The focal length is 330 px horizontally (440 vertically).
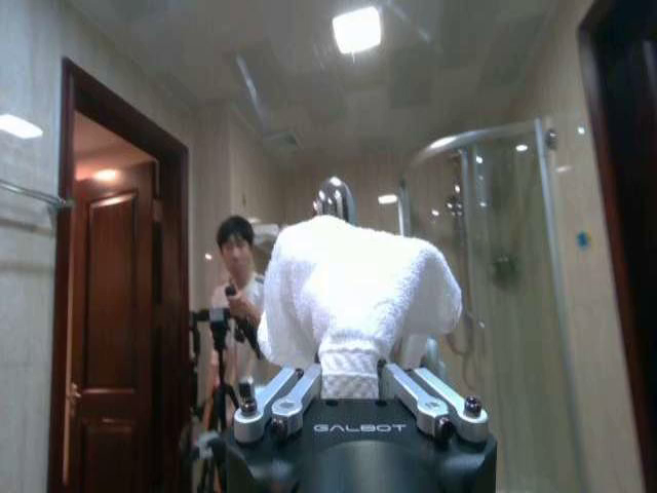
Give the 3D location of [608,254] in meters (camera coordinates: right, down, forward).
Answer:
(1.246, 0.010, 1.494)

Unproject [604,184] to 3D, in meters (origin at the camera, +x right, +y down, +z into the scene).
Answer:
(1.202, -0.222, 1.464)

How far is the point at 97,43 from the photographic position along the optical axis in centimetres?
161.6

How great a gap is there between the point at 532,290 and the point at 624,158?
831 mm

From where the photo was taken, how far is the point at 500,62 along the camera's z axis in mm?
2139

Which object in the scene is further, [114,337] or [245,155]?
[245,155]

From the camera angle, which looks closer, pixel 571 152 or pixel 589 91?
pixel 589 91

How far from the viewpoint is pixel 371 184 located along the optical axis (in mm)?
3074

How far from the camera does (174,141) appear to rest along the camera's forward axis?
207.7 cm

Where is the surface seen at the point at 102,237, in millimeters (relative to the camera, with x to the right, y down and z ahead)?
(-1533, -67, 2193)

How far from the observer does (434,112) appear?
8.440 ft

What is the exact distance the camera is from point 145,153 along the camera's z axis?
212.7 centimetres

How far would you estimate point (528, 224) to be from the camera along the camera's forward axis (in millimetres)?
2017

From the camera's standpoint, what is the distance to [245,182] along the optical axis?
2.384 metres

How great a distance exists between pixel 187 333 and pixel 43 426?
2.714 feet

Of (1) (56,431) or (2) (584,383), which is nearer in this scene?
(1) (56,431)

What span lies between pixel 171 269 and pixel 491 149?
2.119 meters

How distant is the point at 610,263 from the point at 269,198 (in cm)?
222.5

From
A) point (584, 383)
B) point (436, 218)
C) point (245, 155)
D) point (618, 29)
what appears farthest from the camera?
point (436, 218)

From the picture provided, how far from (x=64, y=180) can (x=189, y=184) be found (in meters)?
0.831

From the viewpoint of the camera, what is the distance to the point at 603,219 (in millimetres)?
1554

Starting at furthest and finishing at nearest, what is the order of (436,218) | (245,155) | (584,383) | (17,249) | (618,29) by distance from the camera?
(436,218)
(245,155)
(584,383)
(618,29)
(17,249)

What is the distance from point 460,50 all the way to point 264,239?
5.093 feet
